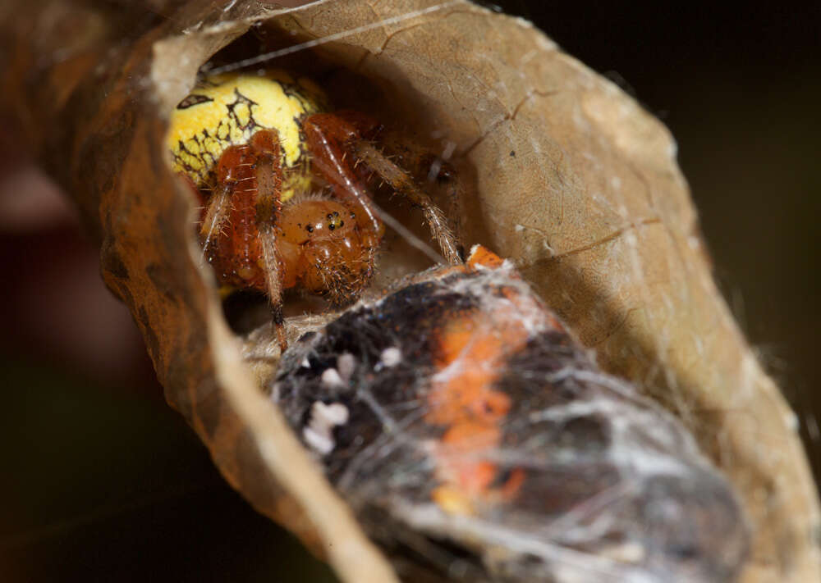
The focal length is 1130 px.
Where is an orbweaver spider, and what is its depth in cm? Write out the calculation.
Position in the image: (273, 181)
Endpoints: (190, 95), (456, 262)
Size in the image = √((456 − 190)² + (262 − 95)²) = 314 px
True size ≈ 1.7 cm
Depth = focal length × true size / size in the image = 1130 × 1.7 / 314 = 6.1 cm
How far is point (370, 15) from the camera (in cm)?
5.2
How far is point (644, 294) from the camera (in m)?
0.048
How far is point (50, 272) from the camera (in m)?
0.064
